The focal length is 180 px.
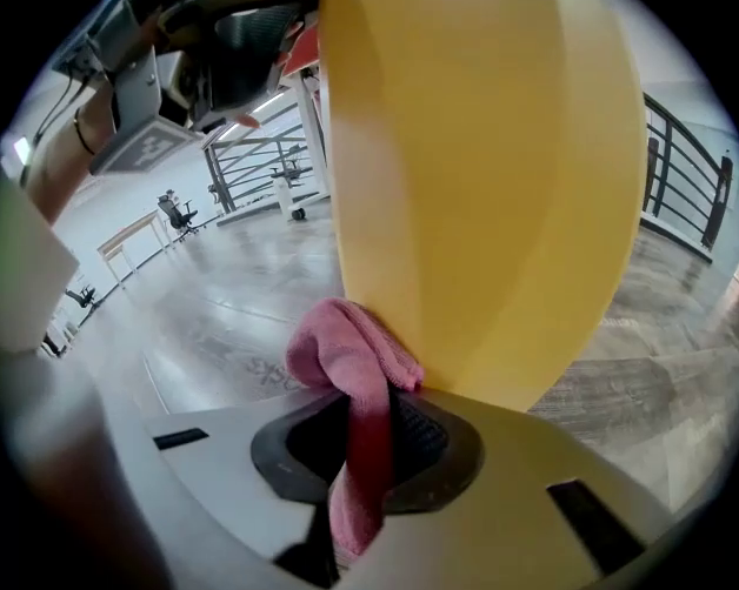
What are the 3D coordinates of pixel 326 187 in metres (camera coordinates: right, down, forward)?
(-0.227, -0.568, 0.841)

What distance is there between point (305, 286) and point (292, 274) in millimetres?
69

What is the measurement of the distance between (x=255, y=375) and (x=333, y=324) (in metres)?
0.17

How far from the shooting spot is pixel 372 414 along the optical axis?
8.2cm

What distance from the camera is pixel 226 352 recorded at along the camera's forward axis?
218 mm

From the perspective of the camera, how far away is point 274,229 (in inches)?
28.65

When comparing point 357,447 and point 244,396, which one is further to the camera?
point 244,396

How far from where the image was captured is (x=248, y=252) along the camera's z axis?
561mm

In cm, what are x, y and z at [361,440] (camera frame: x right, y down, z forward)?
(-0.4, 7.7, 7.9)

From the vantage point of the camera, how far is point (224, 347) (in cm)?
22.6

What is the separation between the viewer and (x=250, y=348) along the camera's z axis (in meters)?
0.22

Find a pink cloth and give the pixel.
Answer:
(351,356)

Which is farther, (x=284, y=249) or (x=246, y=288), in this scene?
(x=284, y=249)

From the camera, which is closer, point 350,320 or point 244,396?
point 350,320

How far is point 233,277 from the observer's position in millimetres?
416

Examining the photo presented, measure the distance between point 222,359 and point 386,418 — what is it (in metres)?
0.26

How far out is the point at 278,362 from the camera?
0.20 m

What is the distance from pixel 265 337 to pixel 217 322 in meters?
0.14
